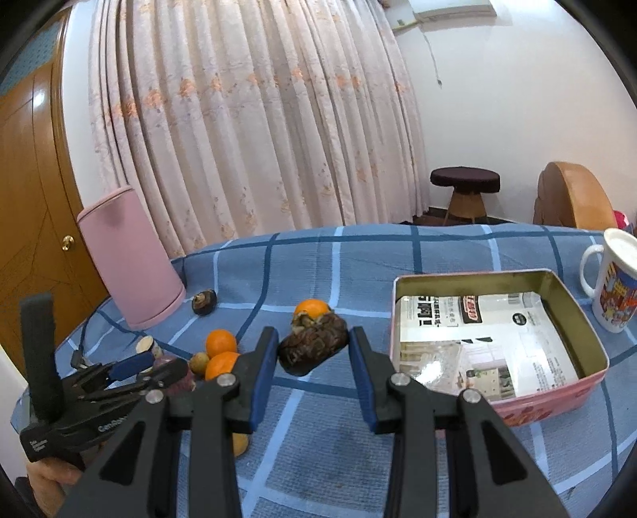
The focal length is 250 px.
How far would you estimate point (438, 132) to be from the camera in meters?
1.878

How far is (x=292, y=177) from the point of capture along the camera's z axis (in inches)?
49.44

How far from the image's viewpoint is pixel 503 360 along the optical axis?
0.163m

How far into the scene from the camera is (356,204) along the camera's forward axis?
160.5 centimetres

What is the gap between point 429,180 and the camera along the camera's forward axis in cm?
219.8

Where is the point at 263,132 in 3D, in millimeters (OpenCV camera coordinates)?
(-234, -697, 1054)

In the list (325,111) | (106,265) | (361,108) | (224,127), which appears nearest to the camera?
(106,265)

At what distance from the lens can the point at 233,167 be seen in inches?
40.68

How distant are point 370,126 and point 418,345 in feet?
5.929

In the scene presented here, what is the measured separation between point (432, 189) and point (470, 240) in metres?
2.401

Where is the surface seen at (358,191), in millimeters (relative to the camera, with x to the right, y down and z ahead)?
(320, -555, 1571)

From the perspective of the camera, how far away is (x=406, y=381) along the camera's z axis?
0.242 ft

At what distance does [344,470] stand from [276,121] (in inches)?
53.38

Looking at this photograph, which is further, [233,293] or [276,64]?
[276,64]

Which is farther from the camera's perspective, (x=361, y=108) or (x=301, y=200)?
(x=361, y=108)

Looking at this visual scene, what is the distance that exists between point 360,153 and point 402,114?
756mm

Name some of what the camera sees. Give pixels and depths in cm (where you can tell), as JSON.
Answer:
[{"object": "brown fruit", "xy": [314, 344], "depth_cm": 11.4}, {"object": "tin", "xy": [557, 398]}]

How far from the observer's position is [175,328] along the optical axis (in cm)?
32.8
